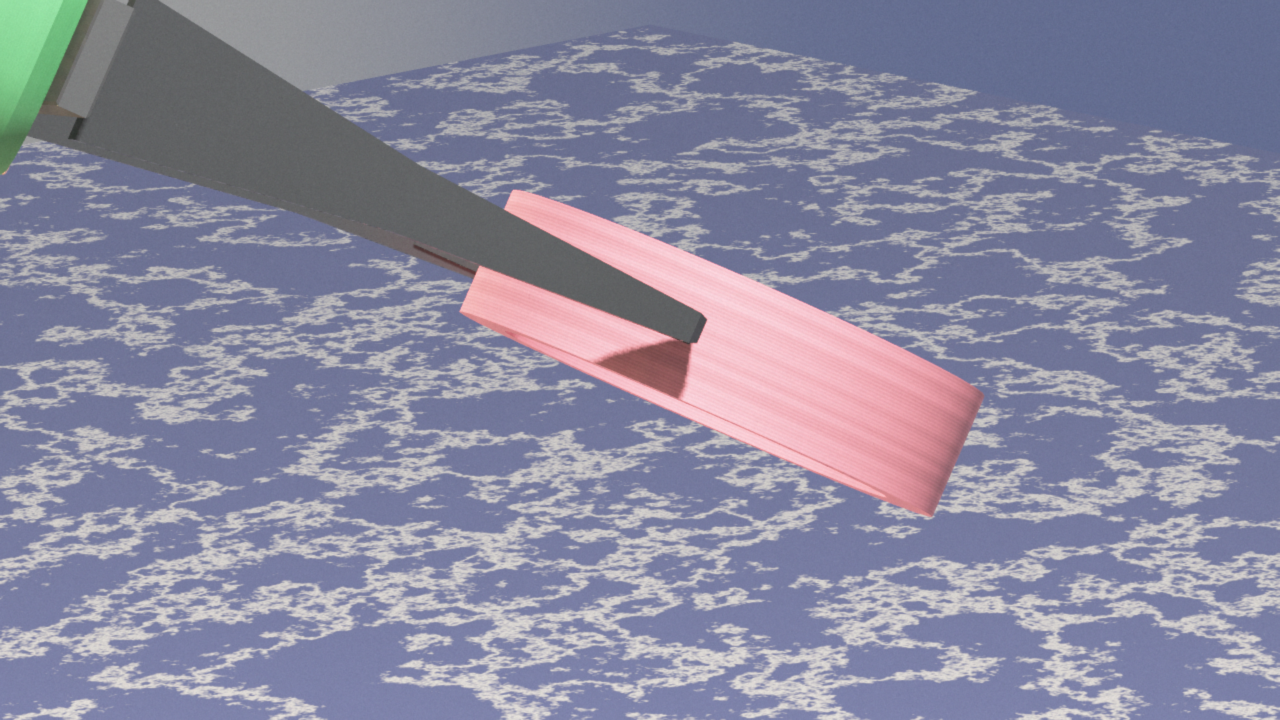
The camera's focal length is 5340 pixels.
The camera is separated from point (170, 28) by 35.1 inches.
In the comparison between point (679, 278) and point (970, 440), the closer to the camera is point (679, 278).
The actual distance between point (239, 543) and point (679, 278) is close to 148.5 inches.
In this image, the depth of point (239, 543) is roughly 184.3 inches.
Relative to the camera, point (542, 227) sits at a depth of 37.3 inches.
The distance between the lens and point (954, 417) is 37.6 inches.
